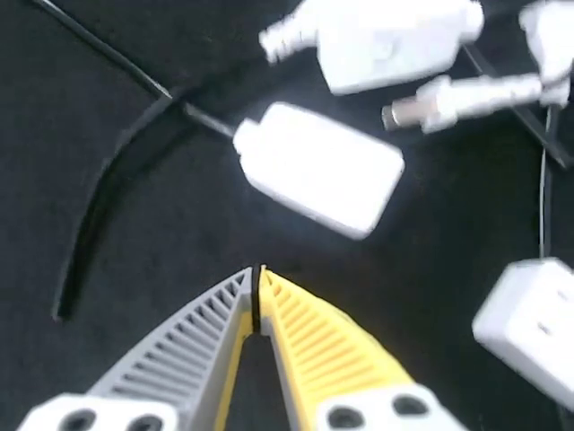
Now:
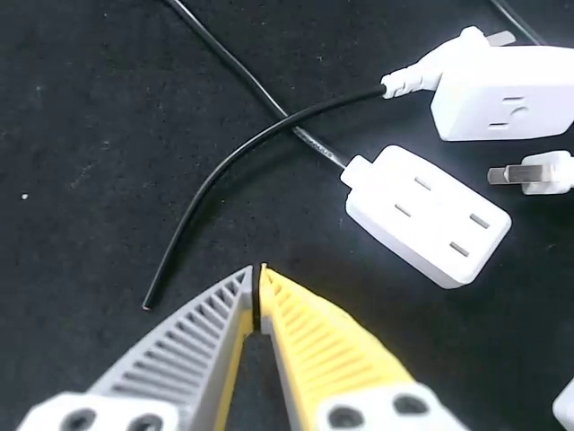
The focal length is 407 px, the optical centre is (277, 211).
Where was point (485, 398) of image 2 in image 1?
[410, 336]
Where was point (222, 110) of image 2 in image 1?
[107, 99]
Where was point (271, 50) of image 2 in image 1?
[148, 29]
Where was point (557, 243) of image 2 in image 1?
[458, 174]
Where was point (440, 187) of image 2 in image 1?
[329, 137]
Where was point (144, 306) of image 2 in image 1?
[56, 315]
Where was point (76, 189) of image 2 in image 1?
out of view
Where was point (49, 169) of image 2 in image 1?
out of view
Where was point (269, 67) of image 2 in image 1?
[149, 47]
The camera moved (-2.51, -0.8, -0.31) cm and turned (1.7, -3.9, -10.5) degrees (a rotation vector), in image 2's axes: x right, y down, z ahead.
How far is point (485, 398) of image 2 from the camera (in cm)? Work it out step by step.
Same point in image 1: (410, 336)
Lens distortion: small
Without the rotation = (410, 336) rotated by (-1.7, 3.9, 10.5) degrees = (416, 378)
Parallax in x = 416 - 485 = -69 px
Pixels from centre = 416 - 277 = 139 px
Depth = (focal length · move right - pixels from centre · move ahead) / parallax = (407 · (-2.51) - 139 · (-0.31)) / (-69) = (-1021.57 - (-43.09)) / (-69) = -978.48 / (-69) = 14.2 cm
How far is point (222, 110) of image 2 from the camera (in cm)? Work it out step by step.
Same point in image 1: (107, 99)
Lens distortion: small
Without the rotation = (107, 99) rotated by (-1.7, 3.9, 10.5) degrees = (161, 89)
Parallax in x = 161 - 222 = -61 px
Pixels from centre = 161 - 277 = -116 px
Depth = (focal length · move right - pixels from centre · move ahead) / parallax = (407 · (-2.51) - (-116) · (-0.31)) / (-61) = (-1021.57 - 35.96) / (-61) = -1057.53 / (-61) = 17.3 cm
